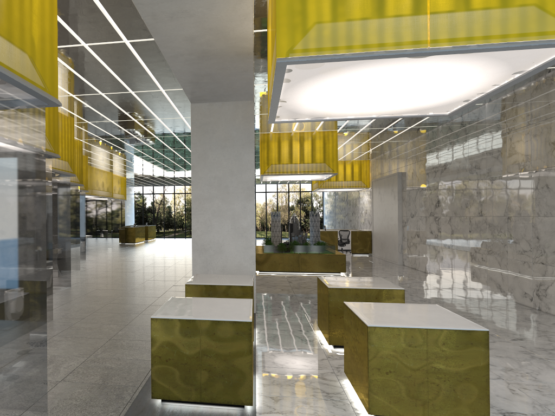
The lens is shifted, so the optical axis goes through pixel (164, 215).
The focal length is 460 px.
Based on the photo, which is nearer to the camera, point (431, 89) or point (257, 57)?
point (431, 89)

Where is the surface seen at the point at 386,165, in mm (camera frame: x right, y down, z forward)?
(12146, -2723, 25394)

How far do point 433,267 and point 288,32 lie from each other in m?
17.2

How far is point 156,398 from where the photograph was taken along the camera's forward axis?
5.93m

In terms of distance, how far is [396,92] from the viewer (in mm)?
6434

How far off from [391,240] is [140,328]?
18548 mm

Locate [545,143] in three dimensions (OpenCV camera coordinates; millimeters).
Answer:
(9439, -1781, 11470)

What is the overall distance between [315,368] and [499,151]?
34.8 feet

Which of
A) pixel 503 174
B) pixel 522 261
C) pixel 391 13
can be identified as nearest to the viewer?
pixel 391 13

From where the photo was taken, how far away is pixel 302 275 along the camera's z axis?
61.6 feet

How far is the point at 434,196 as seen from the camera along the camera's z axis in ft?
61.1

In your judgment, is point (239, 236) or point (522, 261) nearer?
point (239, 236)

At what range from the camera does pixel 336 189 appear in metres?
29.9

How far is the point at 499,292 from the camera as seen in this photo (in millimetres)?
13675

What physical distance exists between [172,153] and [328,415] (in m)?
20.4

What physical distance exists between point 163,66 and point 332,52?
6.22 metres

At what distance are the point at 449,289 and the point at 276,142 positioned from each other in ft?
27.1

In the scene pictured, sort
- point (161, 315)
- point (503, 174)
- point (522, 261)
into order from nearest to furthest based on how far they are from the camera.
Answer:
point (161, 315)
point (522, 261)
point (503, 174)

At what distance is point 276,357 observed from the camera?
313 inches

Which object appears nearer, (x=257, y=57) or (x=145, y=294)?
(x=257, y=57)

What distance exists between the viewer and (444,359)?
5.29 meters

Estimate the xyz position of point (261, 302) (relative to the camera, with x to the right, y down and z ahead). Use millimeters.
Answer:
(2712, 2471, 13056)

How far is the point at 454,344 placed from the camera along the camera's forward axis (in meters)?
5.27
